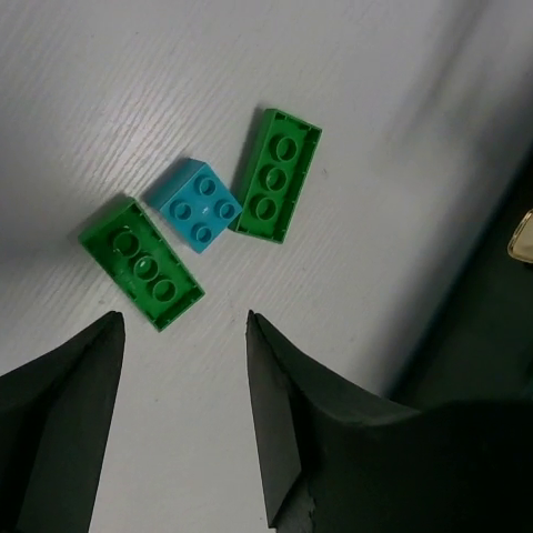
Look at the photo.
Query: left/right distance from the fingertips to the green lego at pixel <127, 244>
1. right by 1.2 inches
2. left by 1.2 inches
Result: 2
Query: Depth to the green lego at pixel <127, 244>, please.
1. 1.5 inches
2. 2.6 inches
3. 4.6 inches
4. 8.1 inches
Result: 4
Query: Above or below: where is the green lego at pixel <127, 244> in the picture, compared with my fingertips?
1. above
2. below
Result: 1
